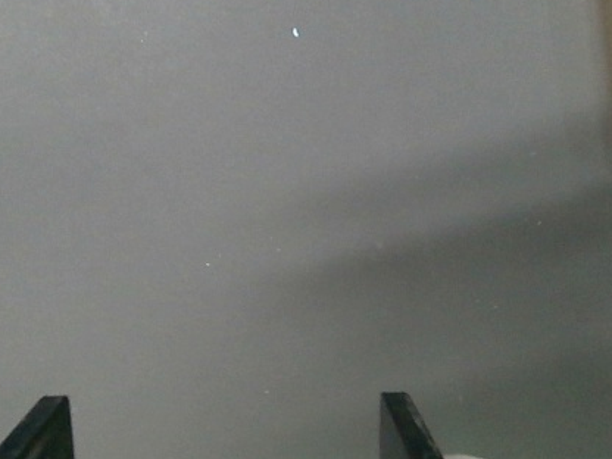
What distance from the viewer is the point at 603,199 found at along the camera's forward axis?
0.537 meters

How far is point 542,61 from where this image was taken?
499 mm

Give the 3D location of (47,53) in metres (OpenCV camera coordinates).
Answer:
(-0.219, -0.149, 0.465)

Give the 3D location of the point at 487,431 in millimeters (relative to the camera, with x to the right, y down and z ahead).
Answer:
(183, 205, 595)

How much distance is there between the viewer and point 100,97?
0.478 m

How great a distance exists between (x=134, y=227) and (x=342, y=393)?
0.853ft

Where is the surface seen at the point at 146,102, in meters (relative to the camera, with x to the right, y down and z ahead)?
(-0.138, -0.110, 0.482)

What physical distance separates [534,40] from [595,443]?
40.9 centimetres

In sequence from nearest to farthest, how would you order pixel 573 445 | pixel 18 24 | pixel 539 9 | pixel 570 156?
pixel 18 24
pixel 539 9
pixel 570 156
pixel 573 445

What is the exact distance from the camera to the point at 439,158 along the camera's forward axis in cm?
51.5

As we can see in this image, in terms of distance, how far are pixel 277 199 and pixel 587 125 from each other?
0.281m

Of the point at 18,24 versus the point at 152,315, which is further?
the point at 152,315

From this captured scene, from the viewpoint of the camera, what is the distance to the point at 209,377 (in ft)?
1.829

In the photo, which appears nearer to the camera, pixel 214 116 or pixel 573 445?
pixel 214 116

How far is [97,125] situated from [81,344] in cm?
21.3

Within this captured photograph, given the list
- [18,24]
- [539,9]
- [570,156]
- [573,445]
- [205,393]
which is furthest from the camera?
[573,445]

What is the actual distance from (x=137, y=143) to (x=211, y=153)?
65mm

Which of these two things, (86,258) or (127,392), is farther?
(127,392)

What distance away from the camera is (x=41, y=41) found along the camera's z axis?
18.18 inches

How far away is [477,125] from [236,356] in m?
0.309

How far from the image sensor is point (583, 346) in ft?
1.890

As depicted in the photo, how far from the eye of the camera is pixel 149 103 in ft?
1.584

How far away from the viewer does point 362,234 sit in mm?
529
